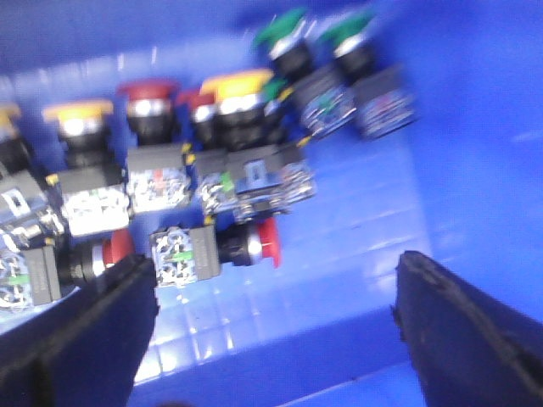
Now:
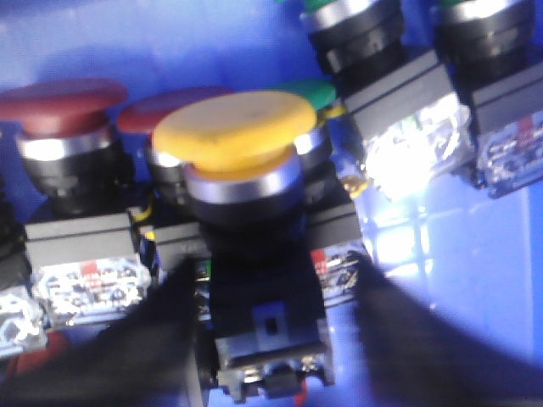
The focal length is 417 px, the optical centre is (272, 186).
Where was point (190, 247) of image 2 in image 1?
[213, 162]
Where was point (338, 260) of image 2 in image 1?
[295, 172]
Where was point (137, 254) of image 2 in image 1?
[184, 167]
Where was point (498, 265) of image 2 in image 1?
[402, 202]
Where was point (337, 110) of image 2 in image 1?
[289, 90]
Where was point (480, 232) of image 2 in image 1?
[388, 180]
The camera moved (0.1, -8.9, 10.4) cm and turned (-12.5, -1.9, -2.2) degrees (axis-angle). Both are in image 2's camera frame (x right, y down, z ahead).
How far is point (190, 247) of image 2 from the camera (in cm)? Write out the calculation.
Same point in image 1: (213, 162)
Lens distortion: small
Without the rotation = (213, 162) rotated by (12.5, 1.9, 2.2) degrees = (228, 66)
Shift in y = 66 - 247 = -181 px
Pixels from centre = 66 - 186 = -120 px
Depth = (focal length × move down - pixels from centre × move ahead) / shift = (417 × (-8.9) - (-120) × 10.4) / (-181) = (-3711.3 - (-1248)) / (-181) = -2463.3 / (-181) = 13.6 cm
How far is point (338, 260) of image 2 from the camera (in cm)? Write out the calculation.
Same point in image 1: (295, 172)
Lens distortion: small
Without the rotation = (295, 172) rotated by (12.5, 1.9, 2.2) degrees = (312, 80)
Shift in y = 80 - 260 = -180 px
Pixels from centre = 80 - 186 = -106 px
Depth = (focal length × move down - pixels from centre × move ahead) / shift = (417 × (-8.9) - (-106) × 10.4) / (-180) = (-3711.3 - (-1102.4)) / (-180) = -2608.9 / (-180) = 14.5 cm
